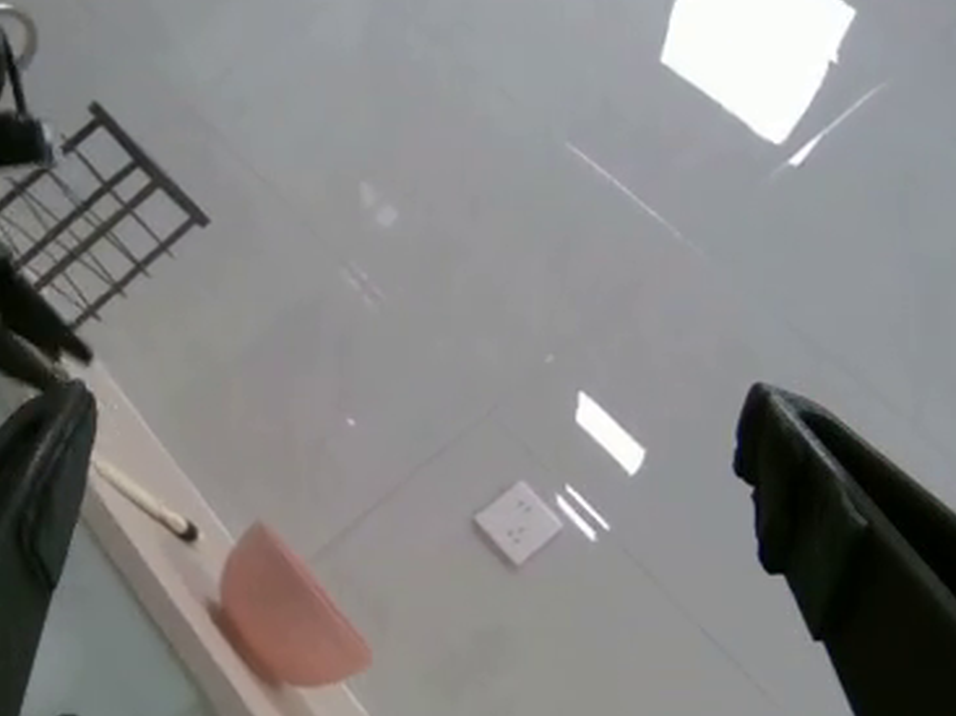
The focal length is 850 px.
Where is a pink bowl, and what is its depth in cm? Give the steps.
Location: (300, 647)
Edge pixels: (229, 554), (330, 683)
Size in the image = sqrt((330 - 229)^2 + (683 - 554)^2) = 164 px
Real size: about 12.1 cm
Depth = focal length * real size / size in the image = 850 * 12.1 / 164 = 62.7 cm
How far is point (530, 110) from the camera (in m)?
1.37
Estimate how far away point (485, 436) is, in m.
1.19
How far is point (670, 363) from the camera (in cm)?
117.4
